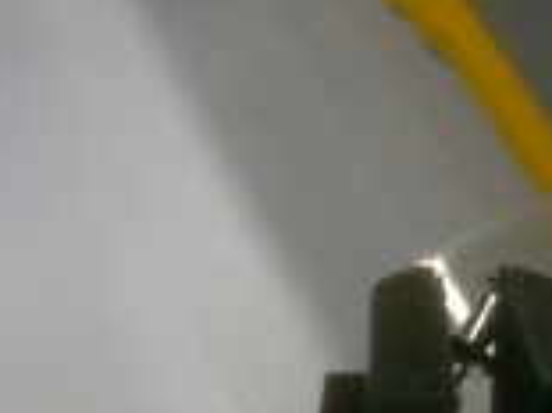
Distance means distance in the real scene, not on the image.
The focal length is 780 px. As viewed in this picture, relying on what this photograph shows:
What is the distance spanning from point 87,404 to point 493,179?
0.159m

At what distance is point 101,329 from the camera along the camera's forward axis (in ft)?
0.827

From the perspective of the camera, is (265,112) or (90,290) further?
(265,112)

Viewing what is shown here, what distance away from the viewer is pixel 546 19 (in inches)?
9.67

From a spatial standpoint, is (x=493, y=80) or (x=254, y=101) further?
(x=254, y=101)

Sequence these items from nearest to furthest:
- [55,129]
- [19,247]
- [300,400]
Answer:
[300,400]
[19,247]
[55,129]

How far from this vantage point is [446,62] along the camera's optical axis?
0.304 meters

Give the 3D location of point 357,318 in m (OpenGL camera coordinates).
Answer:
(0.028, -0.037, -0.255)

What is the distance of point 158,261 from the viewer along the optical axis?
0.263m

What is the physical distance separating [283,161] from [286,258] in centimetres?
3.7

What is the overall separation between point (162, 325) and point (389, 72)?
0.425 feet

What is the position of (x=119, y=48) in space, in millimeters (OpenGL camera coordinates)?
(-56, 57, -302)

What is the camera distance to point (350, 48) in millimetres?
306

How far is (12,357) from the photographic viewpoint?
24.8cm

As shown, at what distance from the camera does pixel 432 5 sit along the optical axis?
0.943 ft

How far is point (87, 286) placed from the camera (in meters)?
0.259

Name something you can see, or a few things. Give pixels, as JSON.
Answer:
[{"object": "small screw", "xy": [471, 322]}]

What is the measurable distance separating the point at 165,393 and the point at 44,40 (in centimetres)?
14.1
